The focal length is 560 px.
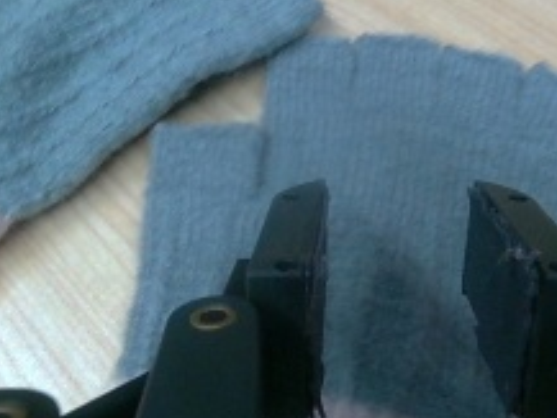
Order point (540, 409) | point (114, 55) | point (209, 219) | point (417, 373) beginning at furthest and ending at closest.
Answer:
1. point (114, 55)
2. point (209, 219)
3. point (417, 373)
4. point (540, 409)

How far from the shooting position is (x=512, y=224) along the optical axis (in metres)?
0.077

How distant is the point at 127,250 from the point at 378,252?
67 mm

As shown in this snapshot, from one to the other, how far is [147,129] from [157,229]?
4.0 cm

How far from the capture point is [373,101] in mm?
137

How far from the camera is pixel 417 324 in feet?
0.330

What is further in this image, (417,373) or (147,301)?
(147,301)

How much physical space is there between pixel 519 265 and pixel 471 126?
0.065 meters

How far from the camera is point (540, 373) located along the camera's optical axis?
67 millimetres

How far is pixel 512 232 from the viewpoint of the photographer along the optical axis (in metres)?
0.076

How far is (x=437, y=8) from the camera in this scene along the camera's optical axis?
0.167 meters

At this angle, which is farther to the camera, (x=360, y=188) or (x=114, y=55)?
(x=114, y=55)

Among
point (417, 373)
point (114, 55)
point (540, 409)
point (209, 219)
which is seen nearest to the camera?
point (540, 409)

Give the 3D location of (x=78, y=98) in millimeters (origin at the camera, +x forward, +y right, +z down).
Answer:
(156, -53, -30)

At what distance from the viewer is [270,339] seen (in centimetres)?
7.1

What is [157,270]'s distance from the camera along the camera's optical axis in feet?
0.432

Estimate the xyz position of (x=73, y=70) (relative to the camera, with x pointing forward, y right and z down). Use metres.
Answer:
(0.160, -0.056, -0.038)

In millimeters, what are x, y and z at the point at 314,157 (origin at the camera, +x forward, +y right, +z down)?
(130, 9, -12)

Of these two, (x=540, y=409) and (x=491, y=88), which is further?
(x=491, y=88)

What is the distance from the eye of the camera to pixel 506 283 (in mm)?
75

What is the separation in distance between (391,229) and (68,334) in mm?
80

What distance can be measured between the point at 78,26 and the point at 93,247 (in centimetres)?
6.5

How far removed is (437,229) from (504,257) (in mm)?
37
